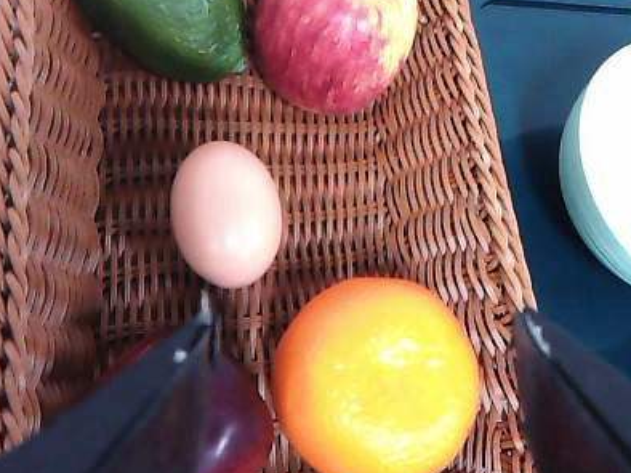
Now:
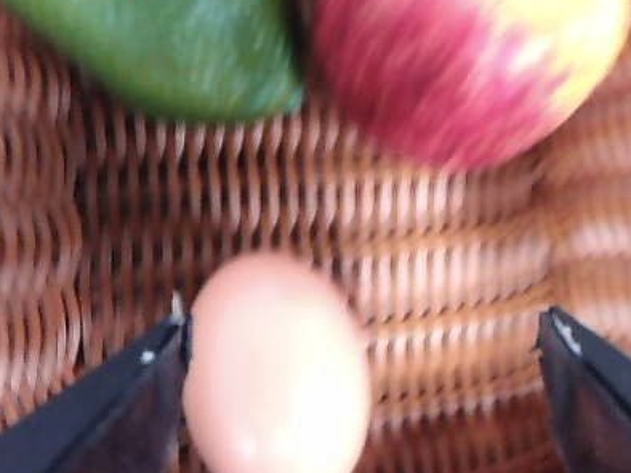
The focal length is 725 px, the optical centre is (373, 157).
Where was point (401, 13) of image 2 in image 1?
out of view
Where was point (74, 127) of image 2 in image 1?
[98, 81]
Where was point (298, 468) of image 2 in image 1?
[242, 241]
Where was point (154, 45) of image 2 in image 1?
[171, 12]
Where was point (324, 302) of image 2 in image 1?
[257, 164]
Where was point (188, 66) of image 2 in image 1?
[187, 27]
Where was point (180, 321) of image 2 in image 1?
on the gripper
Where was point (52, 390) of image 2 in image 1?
[81, 220]
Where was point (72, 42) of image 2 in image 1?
[124, 9]
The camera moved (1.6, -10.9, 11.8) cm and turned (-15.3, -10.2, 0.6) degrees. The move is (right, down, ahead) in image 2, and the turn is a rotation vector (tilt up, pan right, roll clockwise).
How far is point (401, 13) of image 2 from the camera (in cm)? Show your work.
Same point in image 1: out of view, so can't triangulate
Depth ≈ 14.4 cm
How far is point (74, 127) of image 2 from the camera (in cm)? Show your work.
Same point in image 1: (98, 81)
Lens distortion: small
Corrected for the turn = (98, 81) rotated by (15.3, 10.2, -0.6) degrees = (224, -114)
Disparity in y = -114 − 127 = -241 px
Pixels from centre = -114 − 157 = -271 px
Depth = (focal length × move down − pixels from centre × move ahead) ÷ disparity = (725 × (-10.9) − (-271) × 11.8) ÷ (-241) = (-7902.5 − (-3197.8)) ÷ (-241) = -4704.7 ÷ (-241) = 19.5 cm
